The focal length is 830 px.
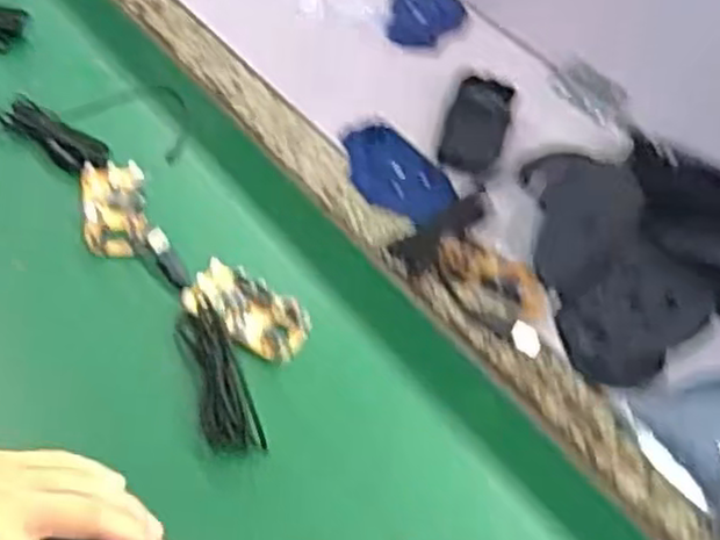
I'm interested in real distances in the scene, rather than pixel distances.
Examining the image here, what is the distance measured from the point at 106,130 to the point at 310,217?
0.17m

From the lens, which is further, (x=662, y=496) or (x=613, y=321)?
(x=613, y=321)

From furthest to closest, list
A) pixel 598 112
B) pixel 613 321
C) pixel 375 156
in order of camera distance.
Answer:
pixel 598 112, pixel 375 156, pixel 613 321

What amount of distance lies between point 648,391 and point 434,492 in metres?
0.17

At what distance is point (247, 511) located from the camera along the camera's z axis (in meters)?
0.49

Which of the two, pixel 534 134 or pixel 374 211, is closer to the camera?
pixel 374 211

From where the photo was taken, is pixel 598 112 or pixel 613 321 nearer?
pixel 613 321

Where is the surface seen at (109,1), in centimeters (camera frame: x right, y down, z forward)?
(-23.5, -25.5, 74.4)

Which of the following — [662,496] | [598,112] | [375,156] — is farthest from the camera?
[598,112]

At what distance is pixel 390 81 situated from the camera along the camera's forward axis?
0.76 meters

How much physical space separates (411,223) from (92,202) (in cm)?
23.9

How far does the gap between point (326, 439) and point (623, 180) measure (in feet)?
0.98

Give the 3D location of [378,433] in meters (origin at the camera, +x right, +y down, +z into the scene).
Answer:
(0.008, 0.100, 0.529)

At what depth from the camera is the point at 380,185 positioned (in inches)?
26.09

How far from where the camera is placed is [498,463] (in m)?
0.53

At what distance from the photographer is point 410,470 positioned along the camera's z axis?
51.7 centimetres

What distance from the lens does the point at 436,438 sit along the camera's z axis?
1.761ft

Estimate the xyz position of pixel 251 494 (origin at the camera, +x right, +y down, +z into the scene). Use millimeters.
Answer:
(-66, 132, 493)

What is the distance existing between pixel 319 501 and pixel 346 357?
0.334ft

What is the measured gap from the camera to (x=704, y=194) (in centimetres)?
69.4

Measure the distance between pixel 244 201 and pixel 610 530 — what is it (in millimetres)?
323

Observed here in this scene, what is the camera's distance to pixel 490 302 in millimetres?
604

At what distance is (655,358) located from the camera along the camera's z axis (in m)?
0.61
